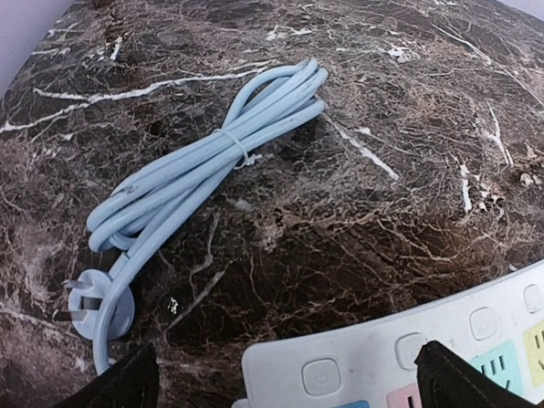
Query: Camera view: the white plug at column 89, row 289 left or right of the gripper?
[A] right
[B] left
Result: [B] left
Query: Camera view: the white power strip at column 516, row 326 left or right of the gripper?
[A] left
[B] right
Result: [B] right
Query: What's the approach-axis offset to the white plug at column 89, row 289 from the fingertips?
[A] 41.1 cm
[B] 8.5 cm
[C] 3.9 cm
[D] 18.7 cm
Result: [C] 3.9 cm
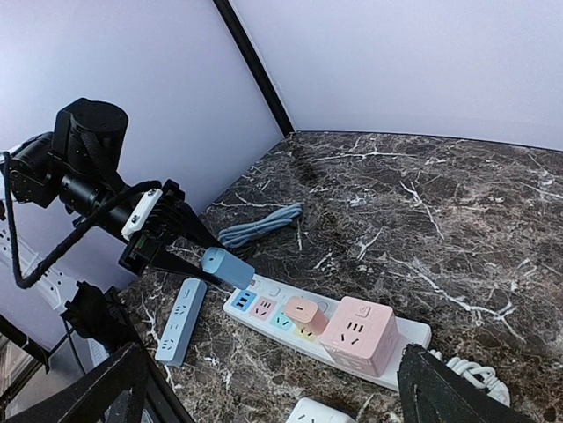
Query: Camera view: the small pink plug at column 302, row 310 left or right of the gripper?
[A] right
[B] left
Result: [A] right
Query: Camera view: the long white power strip at column 257, row 306 left or right of the gripper?
[A] right
[B] left
Result: [B] left
Query: What's the approach-axis offset to the long white power strip at column 257, row 306 from the fingertips?
[A] 4.9 cm
[B] 8.5 cm
[C] 26.3 cm
[D] 15.0 cm
Result: [C] 26.3 cm
